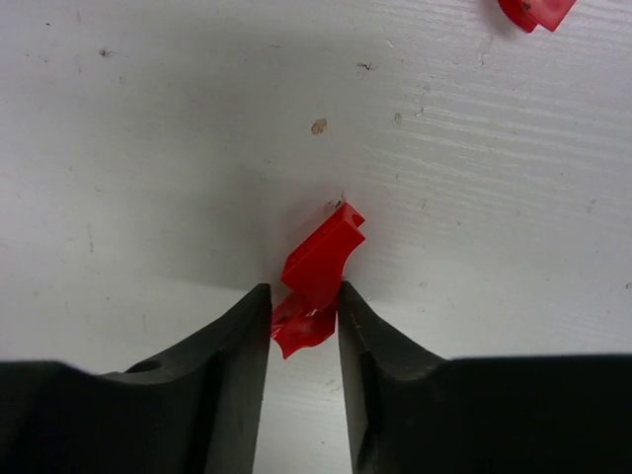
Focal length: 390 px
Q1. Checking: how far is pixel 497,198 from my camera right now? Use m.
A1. Approx. 0.129 meters

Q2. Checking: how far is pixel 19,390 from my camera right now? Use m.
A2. Approx. 0.033 meters

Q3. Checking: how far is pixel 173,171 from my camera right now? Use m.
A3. Approx. 0.136 meters

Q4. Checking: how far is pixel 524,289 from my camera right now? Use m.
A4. Approx. 0.144 meters

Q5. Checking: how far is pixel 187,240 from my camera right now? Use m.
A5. Approx. 0.148 meters

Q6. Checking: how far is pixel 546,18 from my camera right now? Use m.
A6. Approx. 0.093 meters

